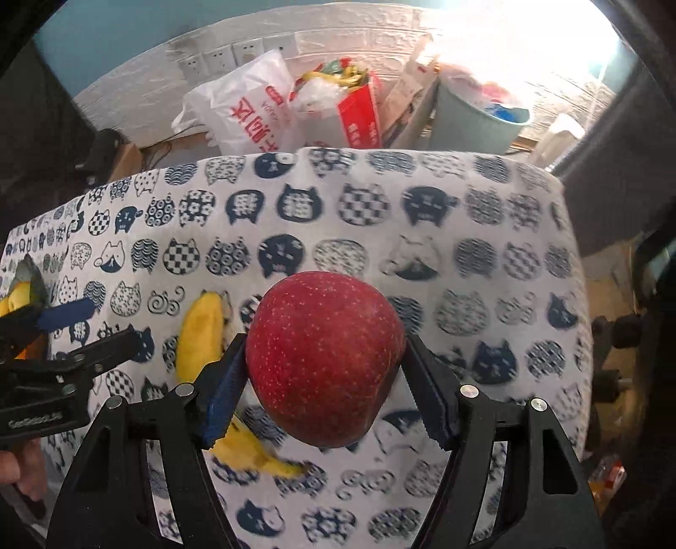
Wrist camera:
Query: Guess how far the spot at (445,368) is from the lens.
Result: About 8.6 centimeters.
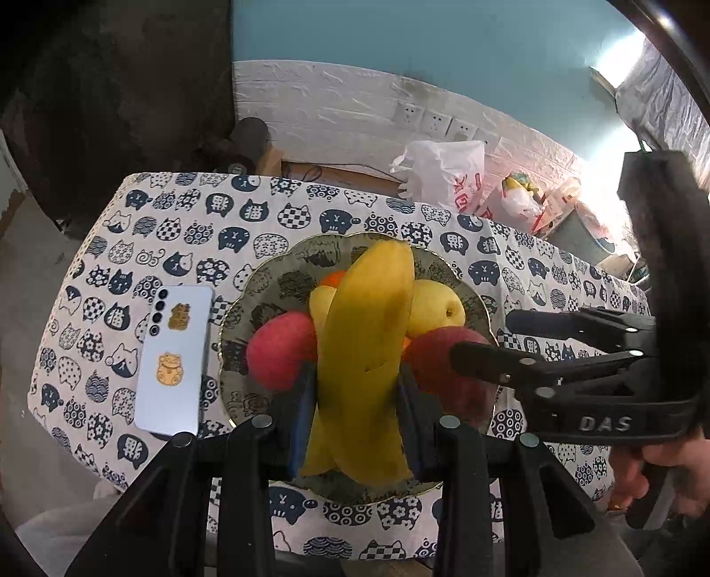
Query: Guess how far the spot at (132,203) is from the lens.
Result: About 28.7 centimeters.
